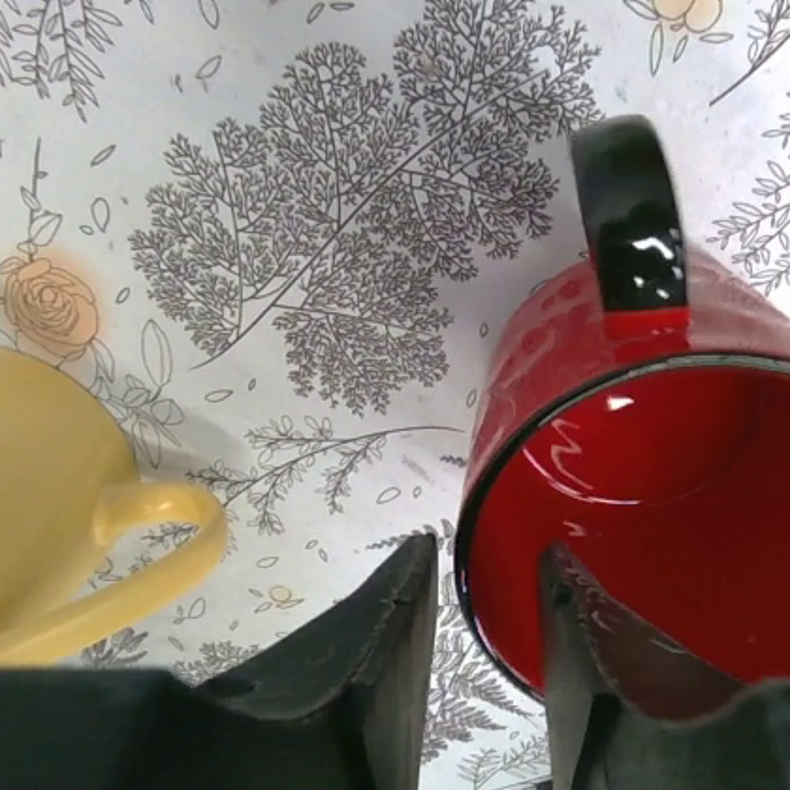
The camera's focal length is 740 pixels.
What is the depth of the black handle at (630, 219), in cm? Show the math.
Real span ≈ 3.2 cm
Opposite edges: (610, 118), (648, 308)
Span in the image = √((648 - 610)² + (308 - 118)²) = 194 px
Depth = focal length × real span / span in the image = 740 × 3.2 / 194 = 12.2 cm
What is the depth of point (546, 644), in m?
0.126
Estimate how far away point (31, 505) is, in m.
0.187
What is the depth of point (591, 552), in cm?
19.7
